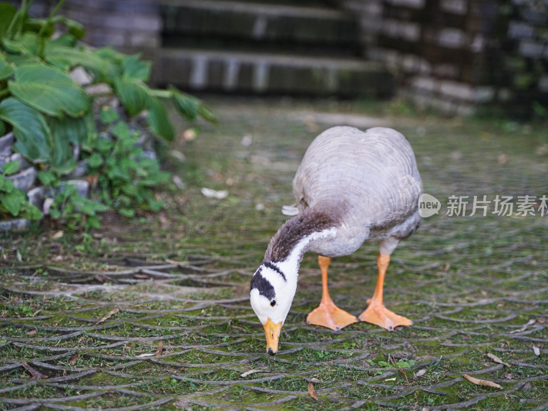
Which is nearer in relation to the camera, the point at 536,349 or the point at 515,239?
the point at 536,349

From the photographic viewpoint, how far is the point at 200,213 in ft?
17.4

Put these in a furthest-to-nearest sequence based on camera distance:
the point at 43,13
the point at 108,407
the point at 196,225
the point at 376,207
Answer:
the point at 43,13, the point at 196,225, the point at 376,207, the point at 108,407

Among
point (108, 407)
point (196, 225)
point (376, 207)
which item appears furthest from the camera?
point (196, 225)

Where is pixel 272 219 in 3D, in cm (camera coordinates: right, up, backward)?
(-1, -12, -529)

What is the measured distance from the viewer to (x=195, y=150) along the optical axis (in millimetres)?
6912

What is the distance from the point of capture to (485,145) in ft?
25.5

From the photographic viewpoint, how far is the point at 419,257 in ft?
15.6

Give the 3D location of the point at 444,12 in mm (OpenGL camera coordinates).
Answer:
(2518, 2848, -9005)

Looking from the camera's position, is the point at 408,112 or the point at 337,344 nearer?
the point at 337,344

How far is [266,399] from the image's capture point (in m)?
2.95

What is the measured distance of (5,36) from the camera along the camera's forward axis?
16.9 ft

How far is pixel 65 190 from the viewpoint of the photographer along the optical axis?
465cm

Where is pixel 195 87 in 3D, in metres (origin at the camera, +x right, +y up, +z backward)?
(-1.21, 1.81, -9.39)

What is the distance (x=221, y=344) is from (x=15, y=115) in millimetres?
2358

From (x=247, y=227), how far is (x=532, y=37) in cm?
569

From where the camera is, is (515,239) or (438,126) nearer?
(515,239)

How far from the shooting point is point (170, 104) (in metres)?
8.72

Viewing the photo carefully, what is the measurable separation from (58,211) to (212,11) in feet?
19.8

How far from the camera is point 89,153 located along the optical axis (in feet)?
16.7

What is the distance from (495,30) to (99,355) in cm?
720

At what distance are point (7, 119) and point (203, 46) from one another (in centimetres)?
600

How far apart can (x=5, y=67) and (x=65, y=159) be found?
79 cm
